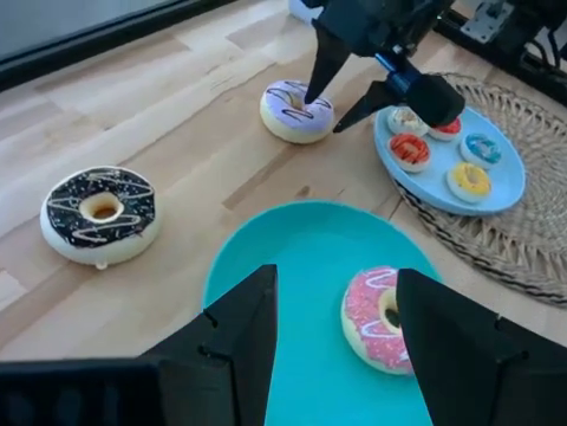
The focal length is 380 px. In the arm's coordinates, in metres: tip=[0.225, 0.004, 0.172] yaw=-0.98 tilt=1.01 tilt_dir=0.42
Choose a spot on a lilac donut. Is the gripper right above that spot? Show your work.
Lilac donut: at (295, 113)
Going straight down, the gripper lands at: (249, 409)
Gap right in the picture: about 0.017 m
Gap up in the picture: about 0.269 m
Picture right, in the arm's axes = (cos(yaw), sin(yaw)) = (cos(-0.98), sin(-0.98)) = (0.557, -0.830)
Picture up, in the arm's axes = (-sin(yaw), cos(yaw)) = (0.830, 0.557)
Move = gap right * picture right + gap up * picture up = 0.017 * (0.557, -0.830) + 0.269 * (0.830, 0.557) = (0.233, 0.136) m
Goal = tip + move = (0.225, 0.004) + (0.233, 0.136) = (0.458, 0.140) m
Distance to move = sqrt(0.233^2 + 0.136^2) = 0.270 m
Lined up (within 0.02 m)? 0.270 >= 0.02, so no
